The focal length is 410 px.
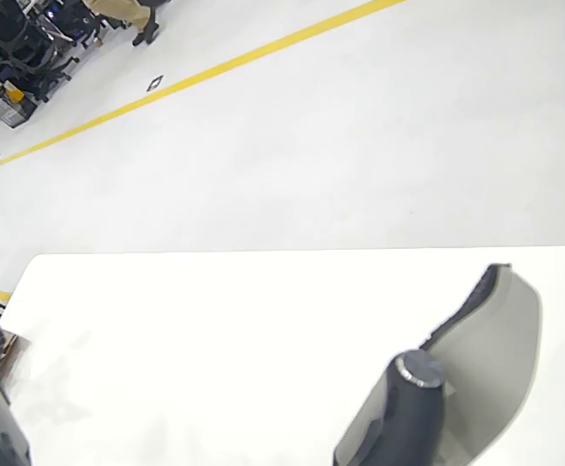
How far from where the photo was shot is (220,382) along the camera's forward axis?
0.402m

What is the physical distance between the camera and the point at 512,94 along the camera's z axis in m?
1.205

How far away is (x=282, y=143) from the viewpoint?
1600 mm

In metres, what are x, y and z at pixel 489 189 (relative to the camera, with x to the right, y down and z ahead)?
(0.503, -0.110, 1.088)

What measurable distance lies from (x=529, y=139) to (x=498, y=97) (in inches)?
7.17

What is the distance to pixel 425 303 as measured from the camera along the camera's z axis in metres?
0.348

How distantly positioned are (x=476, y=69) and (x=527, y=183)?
1.524 feet

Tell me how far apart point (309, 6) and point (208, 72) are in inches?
24.59

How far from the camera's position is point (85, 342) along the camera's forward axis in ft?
1.760

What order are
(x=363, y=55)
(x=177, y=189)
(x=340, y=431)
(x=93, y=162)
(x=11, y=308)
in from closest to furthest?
(x=340, y=431), (x=11, y=308), (x=363, y=55), (x=177, y=189), (x=93, y=162)

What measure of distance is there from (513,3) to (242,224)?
1129 millimetres

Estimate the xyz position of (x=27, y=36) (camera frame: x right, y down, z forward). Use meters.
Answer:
(-2.134, -1.679, 3.061)

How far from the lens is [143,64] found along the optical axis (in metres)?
2.890

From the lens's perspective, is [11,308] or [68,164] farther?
[68,164]

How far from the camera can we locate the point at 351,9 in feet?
6.079

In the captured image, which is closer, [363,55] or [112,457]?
[112,457]

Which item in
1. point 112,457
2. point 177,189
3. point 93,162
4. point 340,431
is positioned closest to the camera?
point 340,431

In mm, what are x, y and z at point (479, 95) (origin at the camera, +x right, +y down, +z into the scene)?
(558, -400, 1260)

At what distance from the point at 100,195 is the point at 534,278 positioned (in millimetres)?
2220

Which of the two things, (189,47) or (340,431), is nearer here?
(340,431)

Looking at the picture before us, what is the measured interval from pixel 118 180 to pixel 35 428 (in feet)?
6.058

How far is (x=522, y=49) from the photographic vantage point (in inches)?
49.96

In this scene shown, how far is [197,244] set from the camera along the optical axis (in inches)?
60.42
